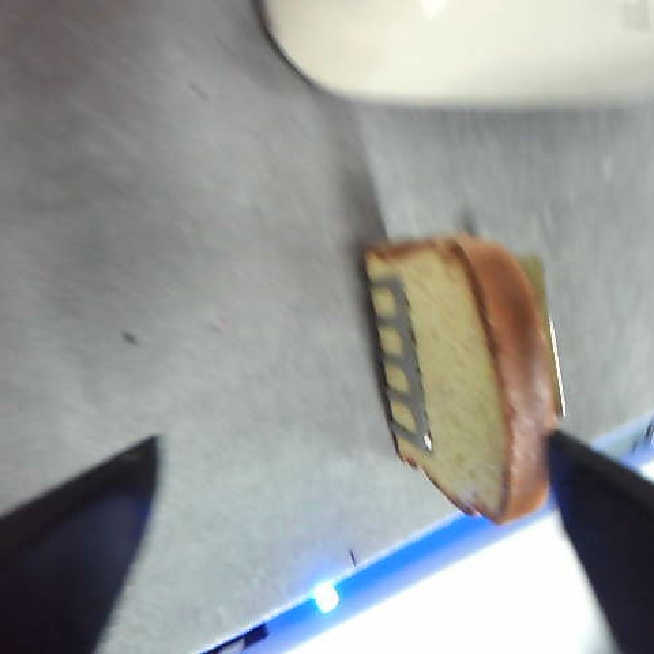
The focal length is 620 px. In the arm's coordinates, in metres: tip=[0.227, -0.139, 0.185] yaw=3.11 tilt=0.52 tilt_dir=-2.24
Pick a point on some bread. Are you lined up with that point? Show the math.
Bread: at (461, 375)
Going straight down, the gripper lands at: (237, 402)
Gap right in the picture ≈ 0.073 m
Gap up in the picture ≈ 0.014 m
Picture right, in the arm's axes = (cos(yaw), sin(yaw)) = (cos(3.11), sin(3.11)) = (-1.000, 0.032)
Picture up, in the arm's axes = (-sin(yaw), cos(yaw)) = (-0.032, -1.000)
Move = gap right × picture right + gap up × picture up = 0.073 × (-1.000, 0.032) + 0.014 × (-0.032, -1.000) = (-0.073, -0.012) m
Target = tip + move = (0.227, -0.139) + (-0.073, -0.012) = (0.154, -0.151) m
Length of the move = √((-0.073)² + (-0.012)²) = 0.074 m
Lined up (within 0.02 m)? 0.074 ≥ 0.02, so no
